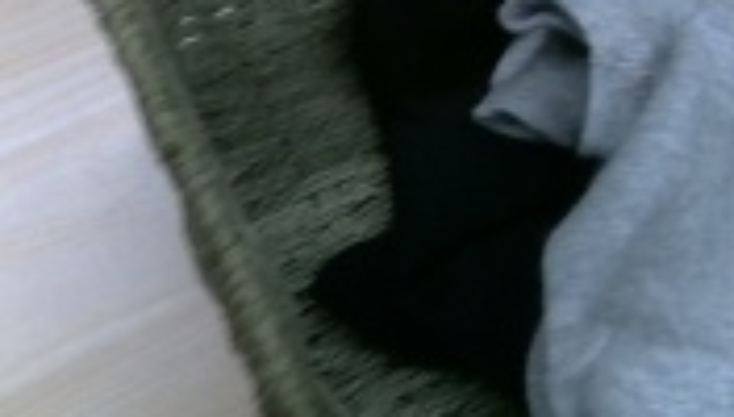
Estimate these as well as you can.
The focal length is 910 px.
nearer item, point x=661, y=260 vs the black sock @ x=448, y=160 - point x=661, y=260
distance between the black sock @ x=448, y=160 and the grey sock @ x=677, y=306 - 6.8 centimetres
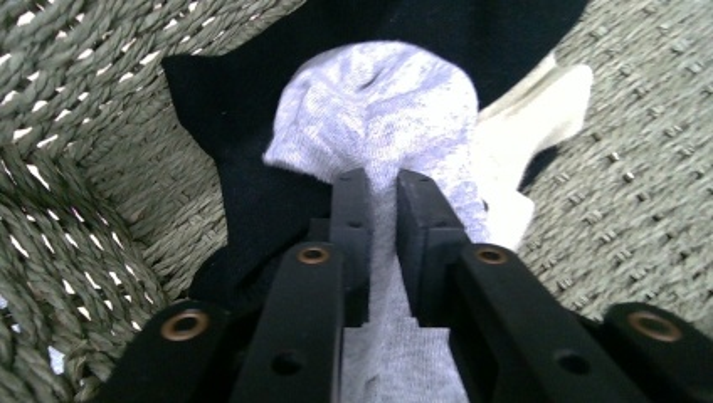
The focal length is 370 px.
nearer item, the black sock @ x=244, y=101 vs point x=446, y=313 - point x=446, y=313
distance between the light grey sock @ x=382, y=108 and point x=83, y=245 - 11.1 centimetres
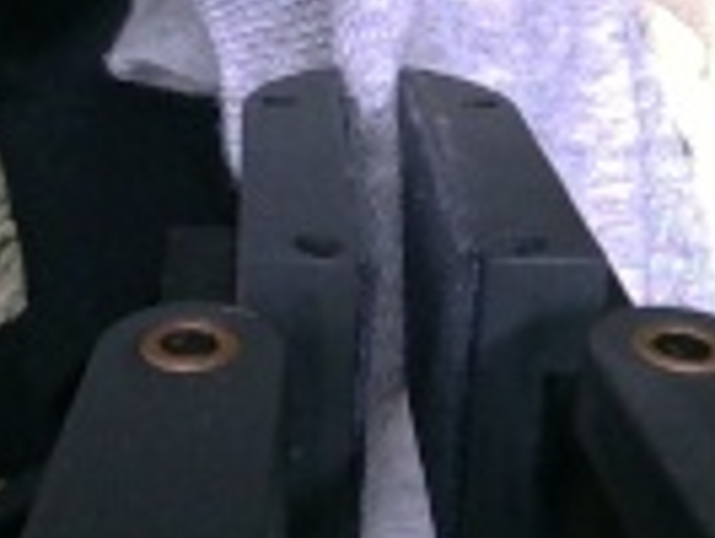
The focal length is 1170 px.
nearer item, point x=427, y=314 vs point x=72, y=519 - point x=72, y=519
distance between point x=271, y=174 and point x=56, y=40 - 8.8 centimetres
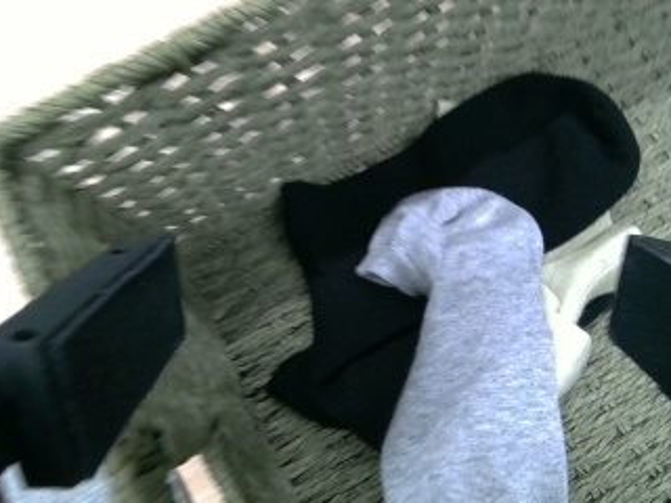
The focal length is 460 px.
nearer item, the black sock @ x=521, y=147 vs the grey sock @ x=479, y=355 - the grey sock
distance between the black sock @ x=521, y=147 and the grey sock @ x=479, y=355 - 10.0 centimetres
